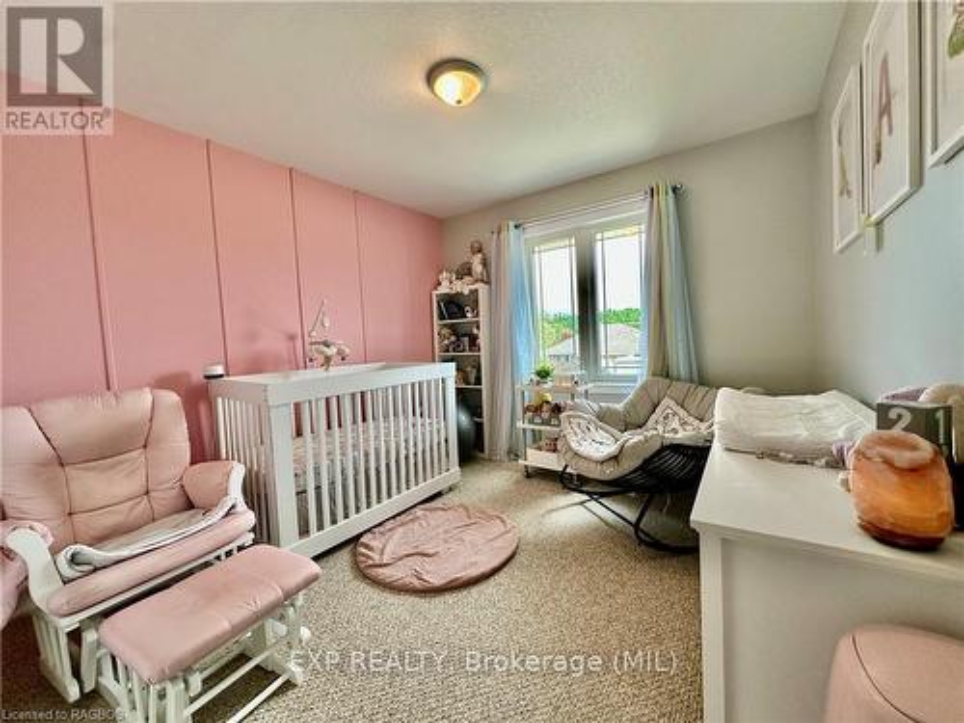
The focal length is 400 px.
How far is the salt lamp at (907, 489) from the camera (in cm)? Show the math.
Edges: (900, 431), (901, 547)
True span ~ 21.6 cm
Apparent span = sqrt((901 - 900)**2 + (547 - 431)**2) = 116 px
Depth = focal length * true span / apparent span = 400 * 21.6 / 116 = 74.5 cm
